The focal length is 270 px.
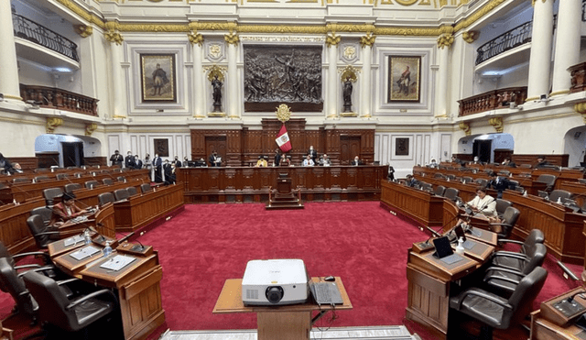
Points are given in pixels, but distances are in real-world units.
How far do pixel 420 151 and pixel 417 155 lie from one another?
259 mm

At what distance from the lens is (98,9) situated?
12.7 meters

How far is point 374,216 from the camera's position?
23.5ft

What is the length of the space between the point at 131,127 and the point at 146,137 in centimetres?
82

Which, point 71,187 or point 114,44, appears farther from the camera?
point 114,44

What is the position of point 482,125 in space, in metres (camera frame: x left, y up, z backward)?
(-8.54, 2.03, -12.20)

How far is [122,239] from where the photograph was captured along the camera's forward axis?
126 inches

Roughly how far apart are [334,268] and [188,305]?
207cm

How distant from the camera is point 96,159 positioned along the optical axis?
1326 cm

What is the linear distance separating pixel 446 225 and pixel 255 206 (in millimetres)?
5274

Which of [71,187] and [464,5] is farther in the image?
[464,5]

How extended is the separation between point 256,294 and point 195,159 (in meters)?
12.4

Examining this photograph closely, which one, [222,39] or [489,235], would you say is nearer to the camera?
[489,235]

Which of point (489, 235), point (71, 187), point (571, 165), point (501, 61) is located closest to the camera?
point (489, 235)

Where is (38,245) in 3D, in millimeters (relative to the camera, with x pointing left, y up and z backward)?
(3626, -1072, -3854)

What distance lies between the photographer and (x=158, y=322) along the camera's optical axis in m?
2.81

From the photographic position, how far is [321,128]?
13438mm

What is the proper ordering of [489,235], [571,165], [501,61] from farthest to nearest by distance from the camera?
[501,61]
[571,165]
[489,235]

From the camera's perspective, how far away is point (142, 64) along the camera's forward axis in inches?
525

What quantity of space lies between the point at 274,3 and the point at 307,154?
758 centimetres

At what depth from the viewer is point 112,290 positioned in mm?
2484

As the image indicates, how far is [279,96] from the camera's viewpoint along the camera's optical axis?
13.5 m

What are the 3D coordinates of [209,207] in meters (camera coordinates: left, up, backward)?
(2.62, -1.17, -8.44)
